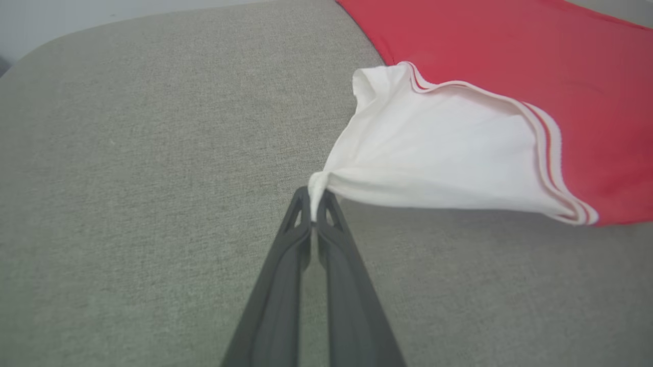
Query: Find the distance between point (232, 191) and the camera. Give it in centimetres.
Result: 16.0
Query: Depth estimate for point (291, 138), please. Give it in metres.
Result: 0.181
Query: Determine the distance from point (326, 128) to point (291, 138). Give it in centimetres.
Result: 2.7
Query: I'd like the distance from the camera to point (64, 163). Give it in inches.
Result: 6.8
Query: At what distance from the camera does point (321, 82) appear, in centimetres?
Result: 21.4
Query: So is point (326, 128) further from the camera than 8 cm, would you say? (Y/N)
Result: Y
